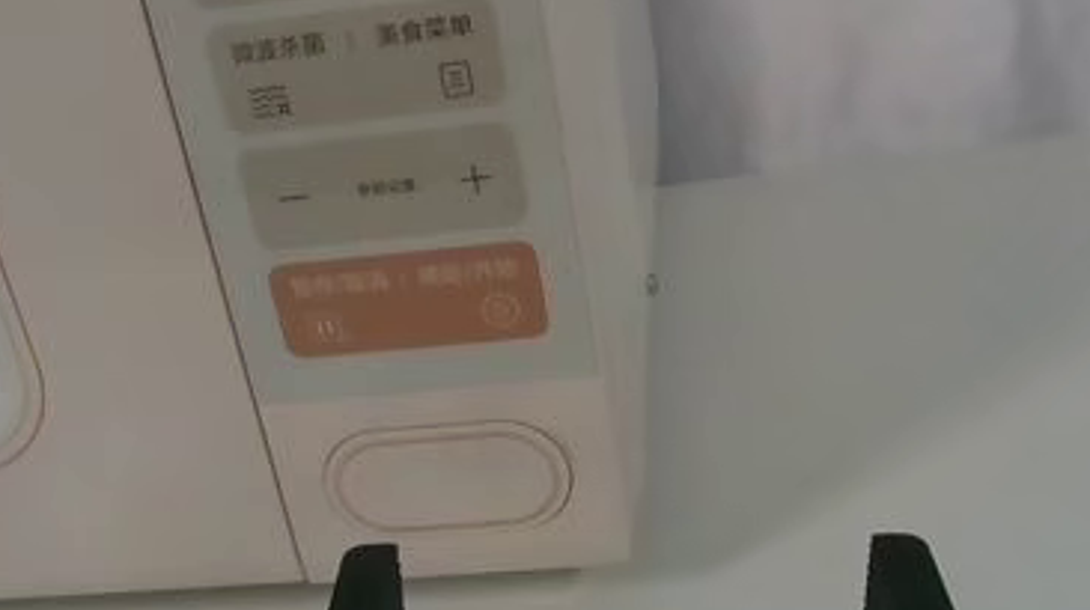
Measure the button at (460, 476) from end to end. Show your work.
Actual size ≈ 5.6 cm
Endpoints: (328, 484), (569, 470)
Size in the image = √((569 - 328)² + (484 - 470)²) = 241 px
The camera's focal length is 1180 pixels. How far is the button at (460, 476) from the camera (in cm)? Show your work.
Depth = focal length · actual size / size in the image = 1180 · 5.6 / 241 = 27.4 cm
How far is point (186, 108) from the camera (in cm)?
23.8
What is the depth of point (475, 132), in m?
0.235
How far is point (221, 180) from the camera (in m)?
0.243
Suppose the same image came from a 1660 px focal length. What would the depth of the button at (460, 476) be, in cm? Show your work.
Depth = focal length · actual size / size in the image = 1660 · 5.6 / 241 = 38.6 cm
